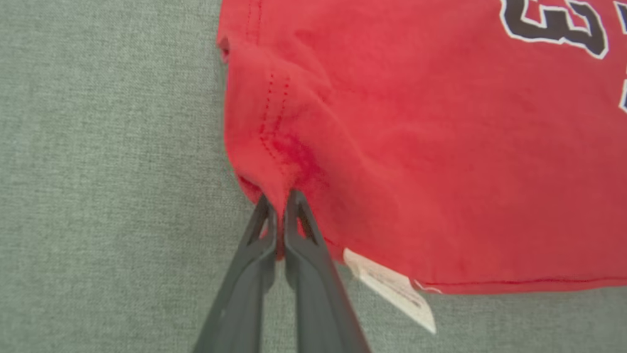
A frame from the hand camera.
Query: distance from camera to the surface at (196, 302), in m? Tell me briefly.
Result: In this image, the depth of the surface at (196, 302) is roughly 0.114 m.
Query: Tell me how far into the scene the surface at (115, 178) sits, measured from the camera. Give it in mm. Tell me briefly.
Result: The surface at (115, 178) appears at a camera distance of 111 mm.
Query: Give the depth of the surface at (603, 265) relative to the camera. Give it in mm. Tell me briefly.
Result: The camera sees the surface at (603, 265) at a depth of 157 mm.
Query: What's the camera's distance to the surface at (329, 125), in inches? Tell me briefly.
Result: The surface at (329, 125) lies at roughly 4.9 in from the camera.
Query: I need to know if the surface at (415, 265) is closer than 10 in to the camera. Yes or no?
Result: yes
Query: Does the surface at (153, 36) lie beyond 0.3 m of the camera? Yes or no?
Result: no
